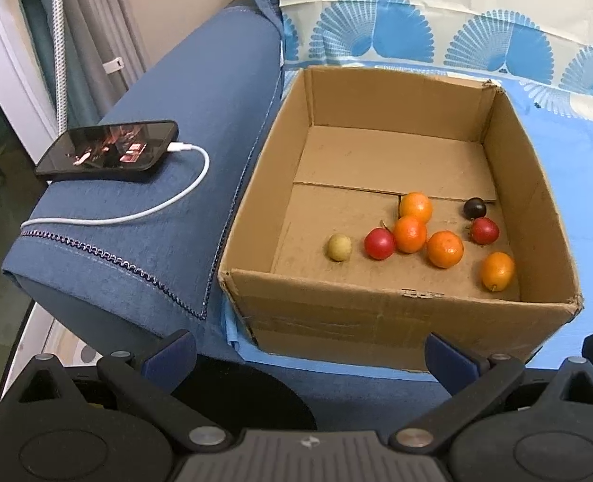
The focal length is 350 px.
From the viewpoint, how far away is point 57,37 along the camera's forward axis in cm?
50.1

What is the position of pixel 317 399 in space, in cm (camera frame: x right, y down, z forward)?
(2.0, 15.6, 32.3)

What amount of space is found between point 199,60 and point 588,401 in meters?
0.559

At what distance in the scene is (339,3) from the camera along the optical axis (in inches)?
23.02

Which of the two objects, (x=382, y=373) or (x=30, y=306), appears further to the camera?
(x=30, y=306)

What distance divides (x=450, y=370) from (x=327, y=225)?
302mm

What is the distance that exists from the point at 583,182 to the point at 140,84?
2.308 ft

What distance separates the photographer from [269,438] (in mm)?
59

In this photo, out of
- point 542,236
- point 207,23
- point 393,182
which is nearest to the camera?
point 542,236

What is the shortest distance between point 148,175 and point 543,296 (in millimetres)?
372

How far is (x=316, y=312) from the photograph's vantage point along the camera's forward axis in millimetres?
265

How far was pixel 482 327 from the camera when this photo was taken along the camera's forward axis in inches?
9.29

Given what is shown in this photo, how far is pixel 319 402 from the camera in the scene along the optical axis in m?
0.322

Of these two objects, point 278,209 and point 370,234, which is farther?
point 278,209

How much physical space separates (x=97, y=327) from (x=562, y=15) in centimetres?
98.3

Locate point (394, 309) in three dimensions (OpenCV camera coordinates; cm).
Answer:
(6.9, 4.9, 24.1)

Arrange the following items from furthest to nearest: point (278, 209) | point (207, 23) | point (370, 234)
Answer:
point (207, 23) → point (278, 209) → point (370, 234)

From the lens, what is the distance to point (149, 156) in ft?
0.958

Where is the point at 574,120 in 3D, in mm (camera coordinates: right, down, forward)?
(570, -257, 528)

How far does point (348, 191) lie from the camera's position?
43.4 cm

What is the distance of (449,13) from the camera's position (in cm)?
56.6

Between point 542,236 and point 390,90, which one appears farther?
point 390,90

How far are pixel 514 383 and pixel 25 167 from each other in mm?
1224
